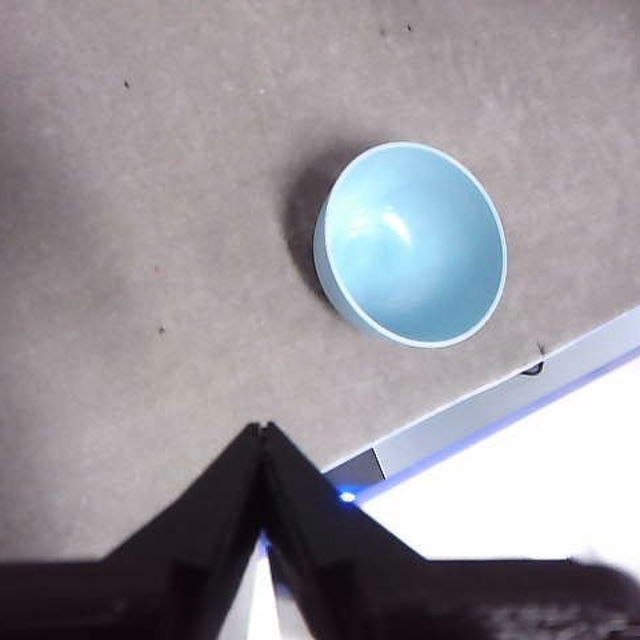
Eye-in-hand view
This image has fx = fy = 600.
Moving forward 40 cm along where it's aimed, does the hand stay short of the blue bowl located at column 408, row 240? Format: JSON
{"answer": false}
The blue bowl located at column 408, row 240, relative to the gripper: left side or right side? Format: JSON
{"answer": "right"}
